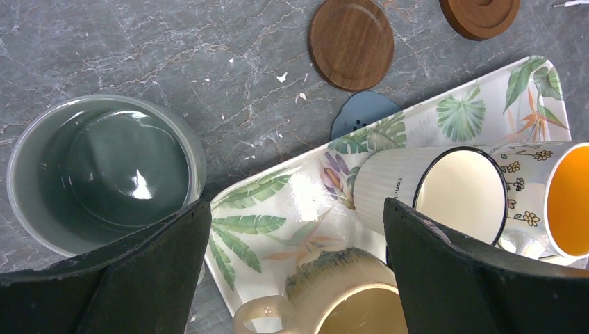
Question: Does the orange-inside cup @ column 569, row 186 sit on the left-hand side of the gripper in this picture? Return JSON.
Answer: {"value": false}

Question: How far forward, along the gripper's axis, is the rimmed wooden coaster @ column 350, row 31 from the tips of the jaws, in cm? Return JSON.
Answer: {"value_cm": 19.7}

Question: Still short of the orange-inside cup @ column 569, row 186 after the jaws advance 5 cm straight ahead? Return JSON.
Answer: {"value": true}

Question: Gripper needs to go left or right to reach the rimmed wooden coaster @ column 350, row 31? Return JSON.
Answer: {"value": "right"}

